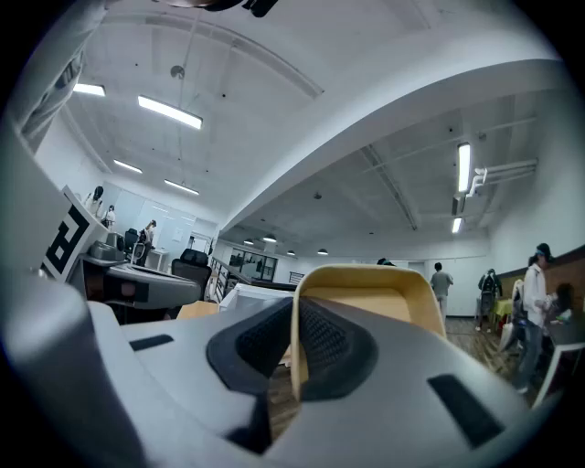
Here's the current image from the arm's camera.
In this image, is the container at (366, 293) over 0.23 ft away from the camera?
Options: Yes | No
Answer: Yes
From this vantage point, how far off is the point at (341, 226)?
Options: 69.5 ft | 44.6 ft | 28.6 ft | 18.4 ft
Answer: 18.4 ft
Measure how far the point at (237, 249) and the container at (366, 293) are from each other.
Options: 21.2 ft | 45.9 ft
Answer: 21.2 ft
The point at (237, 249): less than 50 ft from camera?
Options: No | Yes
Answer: Yes
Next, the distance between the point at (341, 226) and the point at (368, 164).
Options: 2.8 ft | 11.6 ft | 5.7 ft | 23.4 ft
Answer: 11.6 ft
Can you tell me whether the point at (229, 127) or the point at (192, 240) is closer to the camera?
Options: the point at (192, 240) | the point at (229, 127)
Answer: the point at (229, 127)
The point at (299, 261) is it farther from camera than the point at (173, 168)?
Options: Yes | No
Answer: Yes
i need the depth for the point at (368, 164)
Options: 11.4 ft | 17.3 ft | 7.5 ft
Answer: 7.5 ft
